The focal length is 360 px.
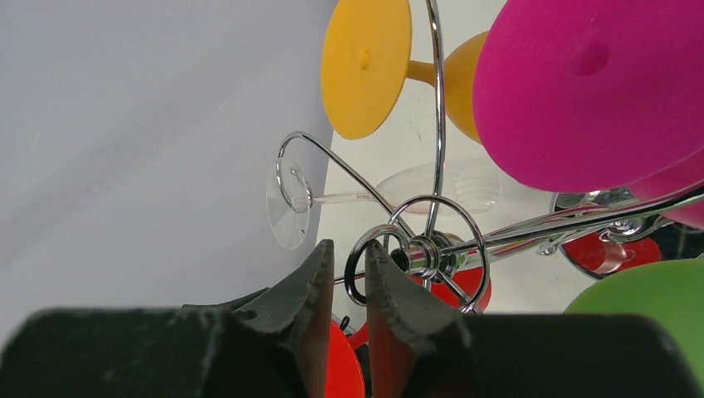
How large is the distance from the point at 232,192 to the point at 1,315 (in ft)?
1.325

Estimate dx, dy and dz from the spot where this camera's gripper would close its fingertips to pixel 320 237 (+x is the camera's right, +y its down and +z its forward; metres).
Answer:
(-0.072, 0.064, 0.681)

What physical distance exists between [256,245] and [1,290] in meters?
0.412

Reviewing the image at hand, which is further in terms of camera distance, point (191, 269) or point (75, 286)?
point (191, 269)

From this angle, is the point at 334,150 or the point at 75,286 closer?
the point at 75,286

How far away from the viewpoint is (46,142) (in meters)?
0.547

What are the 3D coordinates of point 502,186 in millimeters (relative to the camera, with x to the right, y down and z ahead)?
(205, -21, 488)

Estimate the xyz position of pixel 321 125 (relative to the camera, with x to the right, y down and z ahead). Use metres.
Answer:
(-0.072, -0.179, 0.834)

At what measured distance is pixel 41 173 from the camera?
0.552m

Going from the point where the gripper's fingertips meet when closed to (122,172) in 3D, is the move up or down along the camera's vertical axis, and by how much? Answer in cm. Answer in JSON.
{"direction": "up", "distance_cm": 7.0}

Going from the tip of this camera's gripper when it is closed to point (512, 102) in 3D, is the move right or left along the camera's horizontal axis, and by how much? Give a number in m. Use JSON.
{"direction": "right", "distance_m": 0.058}

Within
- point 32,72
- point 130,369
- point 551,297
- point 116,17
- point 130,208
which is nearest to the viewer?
point 130,369

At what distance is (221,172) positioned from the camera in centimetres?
71.9

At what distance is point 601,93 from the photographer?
107 mm

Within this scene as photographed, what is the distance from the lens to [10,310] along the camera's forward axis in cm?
56.1

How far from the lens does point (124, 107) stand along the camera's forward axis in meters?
0.599

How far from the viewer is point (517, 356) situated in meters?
0.031

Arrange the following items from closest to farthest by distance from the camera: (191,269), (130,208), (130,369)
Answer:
(130,369), (130,208), (191,269)

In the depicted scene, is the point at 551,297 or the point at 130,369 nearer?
the point at 130,369

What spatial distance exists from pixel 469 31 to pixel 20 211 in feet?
2.432

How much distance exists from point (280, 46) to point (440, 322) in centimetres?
77.3

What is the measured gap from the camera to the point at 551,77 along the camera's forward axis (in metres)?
0.117

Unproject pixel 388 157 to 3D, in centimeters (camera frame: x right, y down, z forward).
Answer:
(6.6, -8.3, 66.9)

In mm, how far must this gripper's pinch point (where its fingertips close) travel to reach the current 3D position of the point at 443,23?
555

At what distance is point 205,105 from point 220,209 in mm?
205

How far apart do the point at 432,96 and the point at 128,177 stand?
543 mm

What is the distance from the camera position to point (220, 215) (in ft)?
2.408
